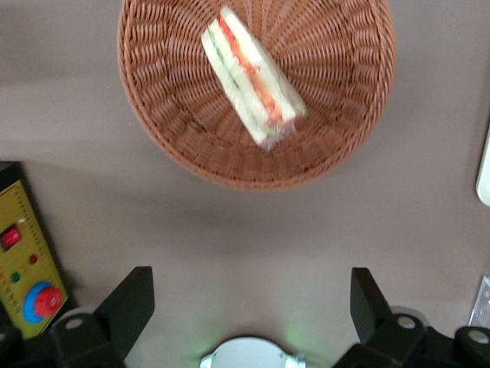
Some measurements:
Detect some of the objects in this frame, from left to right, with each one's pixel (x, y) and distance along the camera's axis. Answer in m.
yellow control box: [33, 292], 0.491 m
wrapped sandwich: [264, 101], 0.314 m

